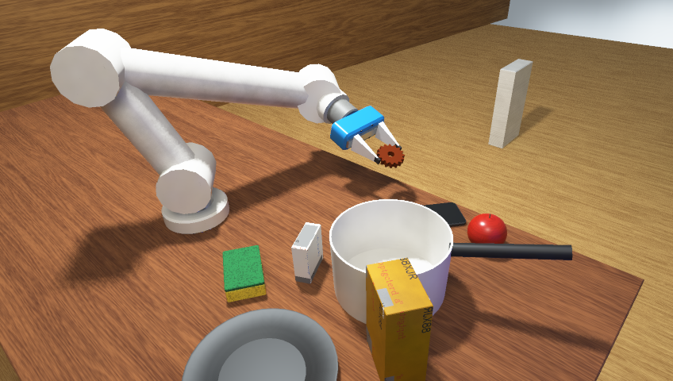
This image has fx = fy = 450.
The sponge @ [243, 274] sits 79 centimeters from the camera.
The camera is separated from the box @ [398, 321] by 55 centimeters.
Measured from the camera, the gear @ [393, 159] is 97 centimeters away.
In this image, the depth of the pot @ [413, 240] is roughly 84 centimeters.
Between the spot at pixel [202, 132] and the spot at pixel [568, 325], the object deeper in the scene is the spot at pixel [202, 132].
